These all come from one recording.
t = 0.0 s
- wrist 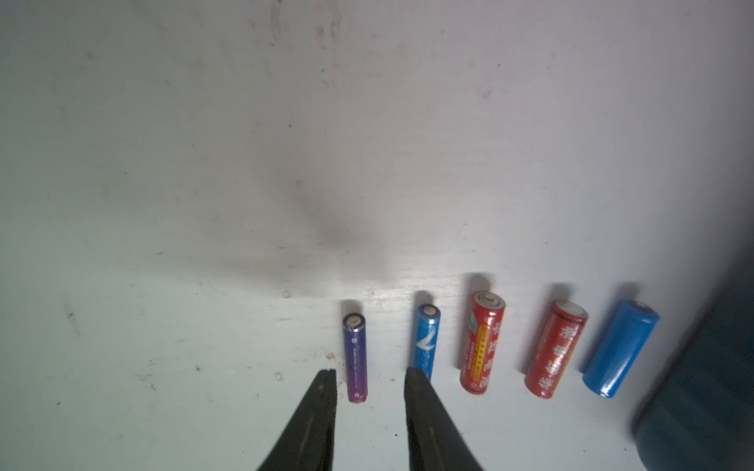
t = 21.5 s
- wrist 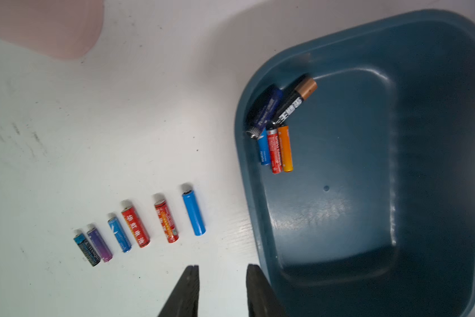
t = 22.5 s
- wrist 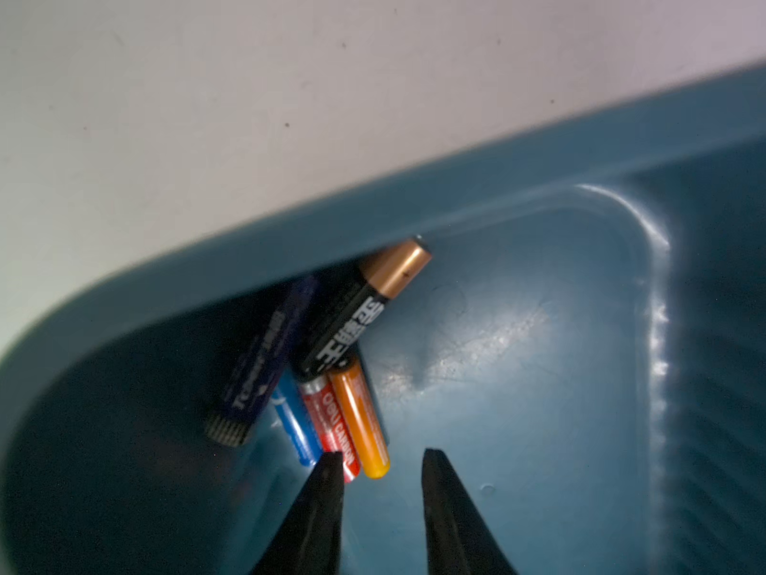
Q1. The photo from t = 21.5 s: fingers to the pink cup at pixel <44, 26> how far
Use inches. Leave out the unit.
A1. 8.3

